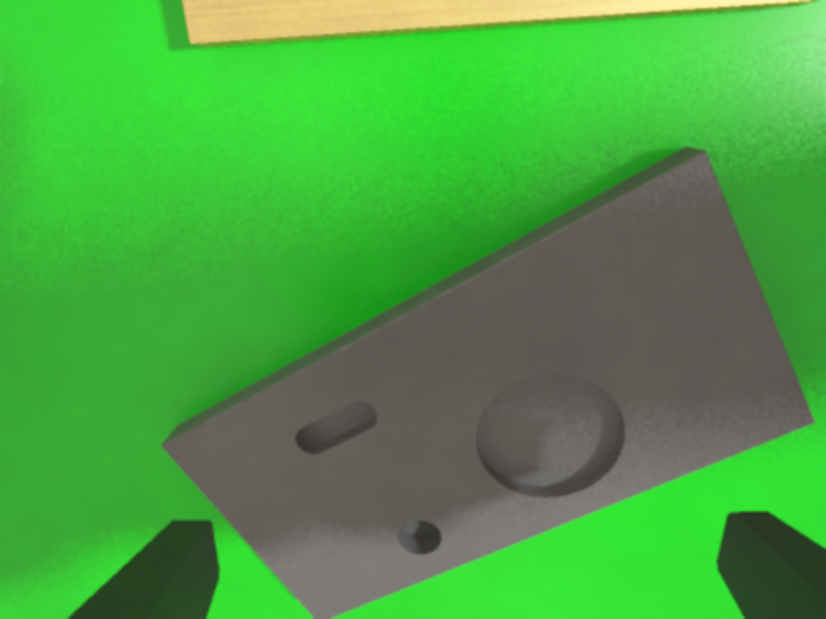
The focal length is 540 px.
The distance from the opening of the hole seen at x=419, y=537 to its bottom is 0.6cm.
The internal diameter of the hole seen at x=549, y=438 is 3.1cm.
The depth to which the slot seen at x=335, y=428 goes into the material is 0.4cm.
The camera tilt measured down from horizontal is 68 deg.
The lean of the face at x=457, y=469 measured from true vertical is 90 deg.
